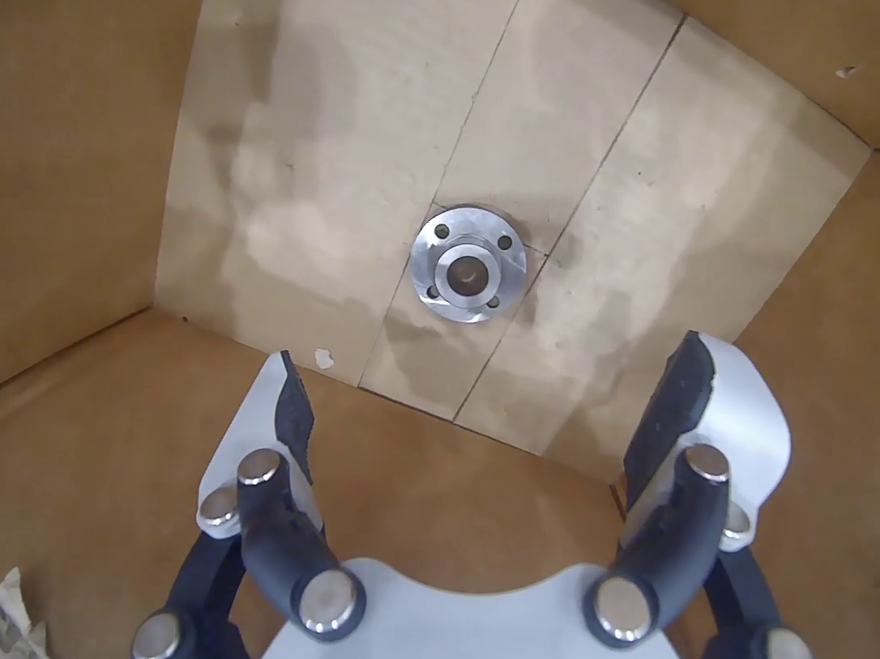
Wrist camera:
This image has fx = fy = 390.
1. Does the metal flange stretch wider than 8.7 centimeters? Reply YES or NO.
NO
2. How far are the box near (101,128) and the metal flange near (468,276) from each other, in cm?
approximately 14.3 centimeters
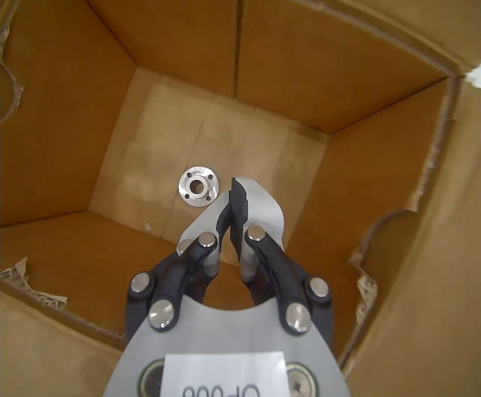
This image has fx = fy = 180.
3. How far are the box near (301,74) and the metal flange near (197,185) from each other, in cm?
approximately 17.1 centimeters
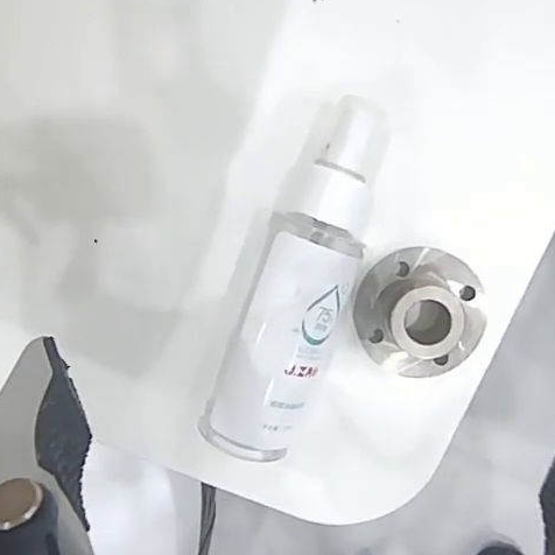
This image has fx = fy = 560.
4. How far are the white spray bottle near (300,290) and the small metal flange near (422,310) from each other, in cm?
approximately 5.2 centimeters
